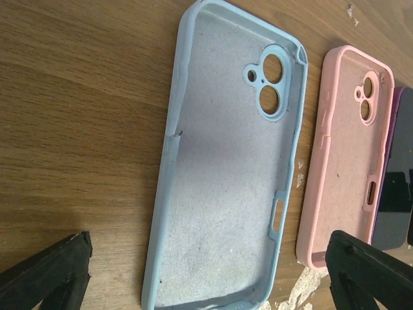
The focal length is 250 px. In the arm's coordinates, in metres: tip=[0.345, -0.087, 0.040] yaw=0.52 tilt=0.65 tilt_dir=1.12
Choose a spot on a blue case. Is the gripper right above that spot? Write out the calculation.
Blue case: at (219, 174)
Going straight down, the gripper lands at: (177, 227)
Error right in the picture ~ 0.023 m
Error up in the picture ~ 0.022 m
Picture right, in the arm's axes = (cos(yaw), sin(yaw)) = (cos(0.52), sin(0.52)) = (0.868, 0.497)
Picture up, in the arm's axes = (-sin(yaw), cos(yaw)) = (-0.497, 0.868)
Move = error right * picture right + error up * picture up = 0.023 * (0.868, 0.497) + 0.022 * (-0.497, 0.868) = (0.009, 0.031) m
Goal = tip + move = (0.345, -0.087) + (0.009, 0.031) = (0.354, -0.056) m
Distance to move = sqrt(0.009**2 + 0.031**2) = 0.032 m
Lined up (within 0.02 m)? 0.032 >= 0.02, so no
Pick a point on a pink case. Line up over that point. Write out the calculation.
Pink case: at (345, 161)
Going straight down, the gripper lands at: (177, 227)
Error right in the picture ~ 0.136 m
Error up in the picture ~ 0.021 m
Picture right, in the arm's axes = (cos(yaw), sin(yaw)) = (cos(0.52), sin(0.52)) = (0.868, 0.497)
Picture up, in the arm's axes = (-sin(yaw), cos(yaw)) = (-0.497, 0.868)
Move = error right * picture right + error up * picture up = 0.136 * (0.868, 0.497) + 0.021 * (-0.497, 0.868) = (0.108, 0.086) m
Goal = tip + move = (0.345, -0.087) + (0.108, 0.086) = (0.453, -0.001) m
Distance to move = sqrt(0.108**2 + 0.086**2) = 0.138 m
Lined up already (within 0.02 m)? 0.138 >= 0.02, so no
